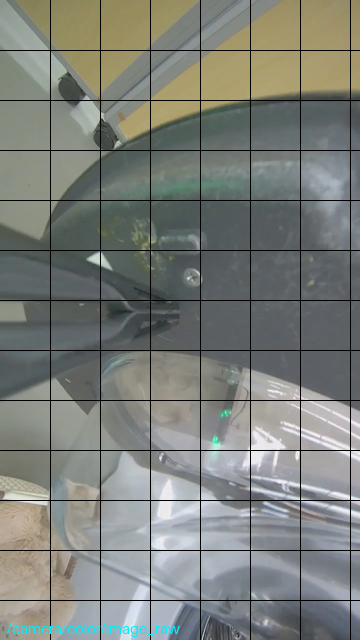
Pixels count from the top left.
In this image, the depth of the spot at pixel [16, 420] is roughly 48.3 cm.
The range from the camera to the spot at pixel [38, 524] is 39.8 cm.
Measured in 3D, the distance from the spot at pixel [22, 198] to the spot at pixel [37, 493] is 60.7 cm.
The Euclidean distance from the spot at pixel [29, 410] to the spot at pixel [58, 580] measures 29.8 cm.
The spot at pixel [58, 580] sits 37.2 cm from the camera.
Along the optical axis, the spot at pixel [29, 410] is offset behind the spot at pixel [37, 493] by 10.8 cm.
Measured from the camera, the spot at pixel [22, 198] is 55.3 cm away.
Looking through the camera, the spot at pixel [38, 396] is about 52.3 cm away.
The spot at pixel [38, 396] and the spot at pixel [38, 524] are 23.3 cm apart.
